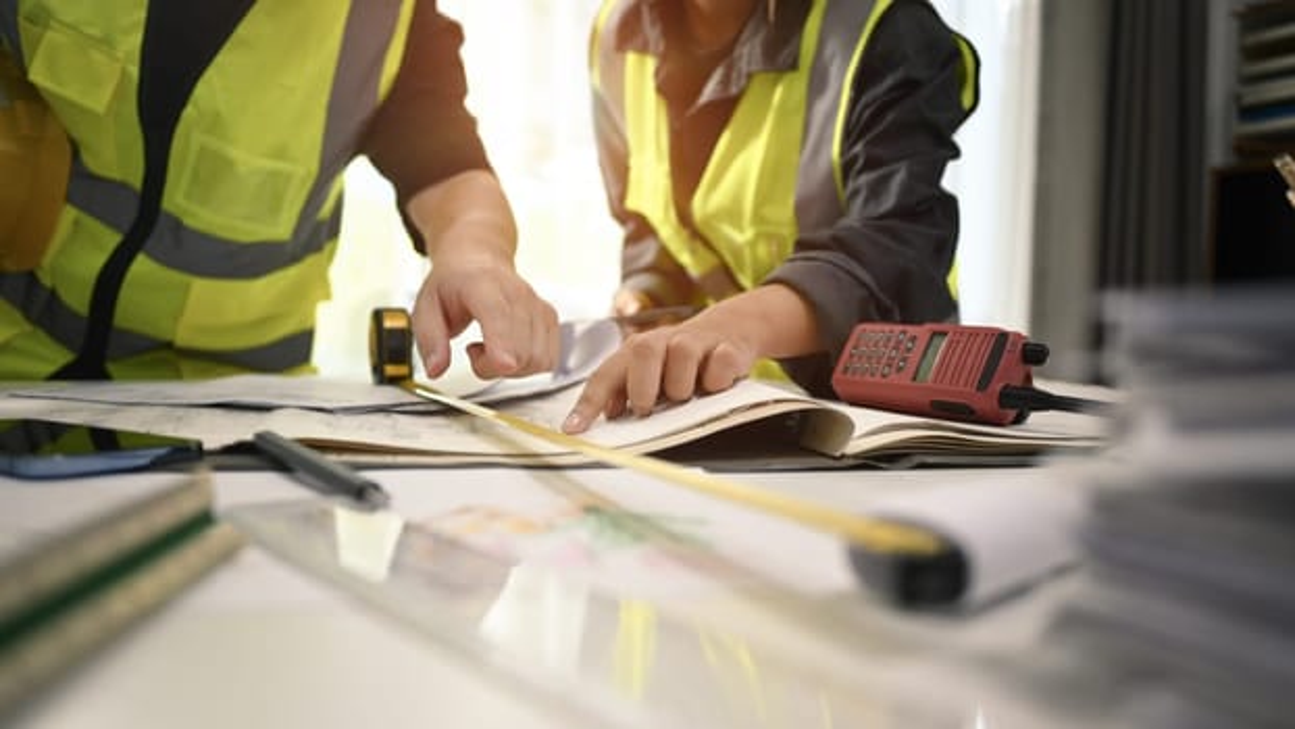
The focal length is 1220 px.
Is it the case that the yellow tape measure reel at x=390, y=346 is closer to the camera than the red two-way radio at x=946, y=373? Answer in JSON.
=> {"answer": false}
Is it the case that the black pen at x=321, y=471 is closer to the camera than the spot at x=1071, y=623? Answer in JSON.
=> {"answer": false}
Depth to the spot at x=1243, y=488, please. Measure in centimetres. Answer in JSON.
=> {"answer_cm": 42}
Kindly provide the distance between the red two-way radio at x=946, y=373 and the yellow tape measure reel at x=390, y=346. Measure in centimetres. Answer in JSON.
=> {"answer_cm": 52}
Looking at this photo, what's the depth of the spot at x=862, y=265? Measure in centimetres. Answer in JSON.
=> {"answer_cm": 127}
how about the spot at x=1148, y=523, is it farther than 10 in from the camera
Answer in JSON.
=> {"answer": true}
